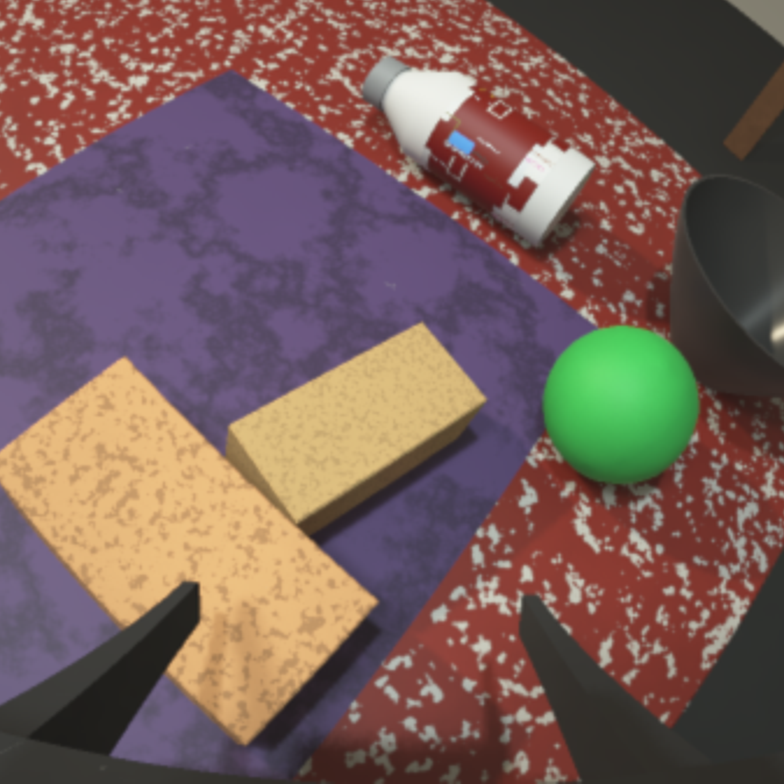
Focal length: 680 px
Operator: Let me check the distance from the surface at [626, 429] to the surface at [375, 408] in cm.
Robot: 9 centimetres
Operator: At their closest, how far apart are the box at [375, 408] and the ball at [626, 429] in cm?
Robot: 3 centimetres
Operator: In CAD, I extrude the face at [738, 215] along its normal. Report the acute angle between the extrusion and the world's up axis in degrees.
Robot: 64 degrees
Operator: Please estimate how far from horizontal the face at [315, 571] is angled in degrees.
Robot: 0 degrees
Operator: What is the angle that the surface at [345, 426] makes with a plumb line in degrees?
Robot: 90 degrees
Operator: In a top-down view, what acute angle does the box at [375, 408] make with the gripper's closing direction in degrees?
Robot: 40 degrees
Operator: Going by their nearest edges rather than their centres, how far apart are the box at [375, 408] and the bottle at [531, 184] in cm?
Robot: 10 centimetres
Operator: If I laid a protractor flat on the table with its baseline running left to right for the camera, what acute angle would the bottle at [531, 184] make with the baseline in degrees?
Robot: 36 degrees
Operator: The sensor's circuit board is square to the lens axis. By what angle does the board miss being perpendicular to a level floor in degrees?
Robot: 57 degrees
